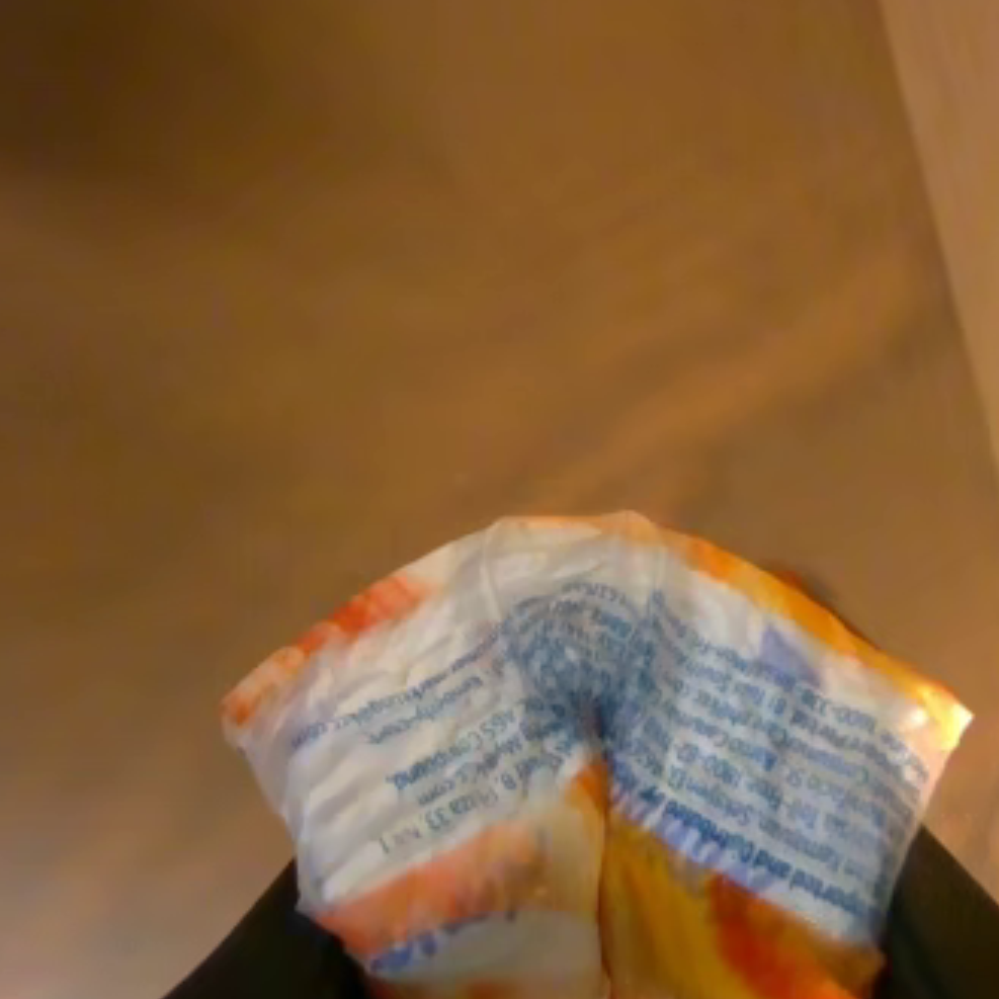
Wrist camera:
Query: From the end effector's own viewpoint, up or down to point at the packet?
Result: Up
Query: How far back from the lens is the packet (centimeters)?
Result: About 7.1 centimeters
